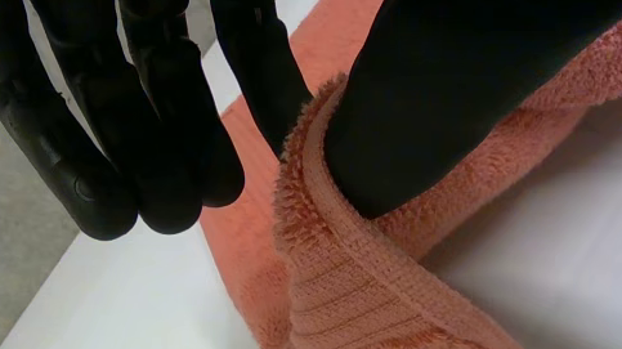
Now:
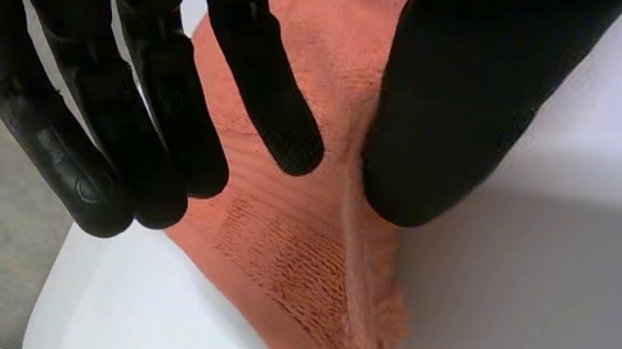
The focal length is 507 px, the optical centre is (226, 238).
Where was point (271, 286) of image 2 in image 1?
moved
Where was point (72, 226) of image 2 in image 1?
[45, 282]
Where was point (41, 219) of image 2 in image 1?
[18, 273]
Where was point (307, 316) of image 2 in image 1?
moved
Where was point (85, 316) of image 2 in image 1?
out of view
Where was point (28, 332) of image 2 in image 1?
out of view
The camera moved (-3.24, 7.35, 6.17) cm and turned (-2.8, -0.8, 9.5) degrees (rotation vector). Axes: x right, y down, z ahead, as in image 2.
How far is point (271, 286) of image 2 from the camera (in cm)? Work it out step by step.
In image 1: it moved, so can't triangulate
Depth by eye ≈ 20.1 cm
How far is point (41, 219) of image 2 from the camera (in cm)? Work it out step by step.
In image 1: (18, 273)
Lens distortion: small
Corrected for the turn = (18, 273) rotated by (2.8, 0.8, -9.5) degrees = (33, 281)
Shift in y = 281 − 219 = 62 px
Pixels from centre = 281 − 238 = 43 px
Depth = (focal length × move down − pixels from centre × move ahead) / shift = (507 × 7.35 − 43 × 6.17) / 62 = (3726.45 − 265.31) / 62 = 3461.14 / 62 = 55.8 cm
